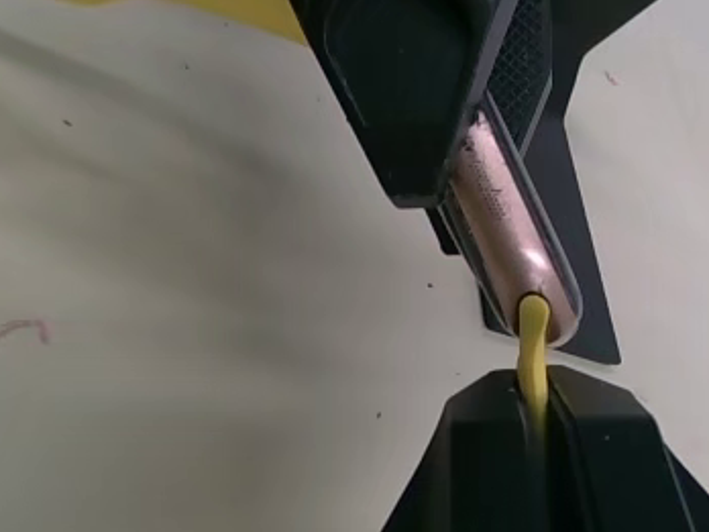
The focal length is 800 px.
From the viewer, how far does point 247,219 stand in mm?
166

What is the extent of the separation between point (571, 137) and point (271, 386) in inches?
6.85

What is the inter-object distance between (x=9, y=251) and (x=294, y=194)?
6.2 centimetres

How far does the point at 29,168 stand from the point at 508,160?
3.40 inches

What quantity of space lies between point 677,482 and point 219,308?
0.332 feet

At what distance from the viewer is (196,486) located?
0.436 ft

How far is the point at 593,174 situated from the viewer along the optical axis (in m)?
0.28

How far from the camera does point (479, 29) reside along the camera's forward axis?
0.285 ft

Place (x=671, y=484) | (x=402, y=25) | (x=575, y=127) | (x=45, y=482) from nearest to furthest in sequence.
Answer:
(x=671, y=484)
(x=402, y=25)
(x=45, y=482)
(x=575, y=127)

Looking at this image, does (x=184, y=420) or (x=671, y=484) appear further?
(x=184, y=420)

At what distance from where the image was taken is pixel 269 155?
0.18m

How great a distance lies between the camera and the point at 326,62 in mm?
92

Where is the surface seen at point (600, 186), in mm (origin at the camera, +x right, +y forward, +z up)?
(88, 279, 28)

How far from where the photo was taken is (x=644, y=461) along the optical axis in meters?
0.07

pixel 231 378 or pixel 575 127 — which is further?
pixel 575 127

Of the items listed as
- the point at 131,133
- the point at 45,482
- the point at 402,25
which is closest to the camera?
the point at 402,25

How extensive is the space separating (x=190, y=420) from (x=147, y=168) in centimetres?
4.9

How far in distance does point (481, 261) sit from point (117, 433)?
68 mm

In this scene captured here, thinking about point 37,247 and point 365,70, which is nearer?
point 365,70

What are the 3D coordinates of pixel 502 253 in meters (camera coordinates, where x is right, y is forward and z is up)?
(0.018, 0.093, 0.001)

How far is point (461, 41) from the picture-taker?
0.291 ft

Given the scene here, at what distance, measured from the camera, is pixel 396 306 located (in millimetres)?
182

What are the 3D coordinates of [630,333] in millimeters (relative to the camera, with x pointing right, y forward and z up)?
(89, 248, -22)
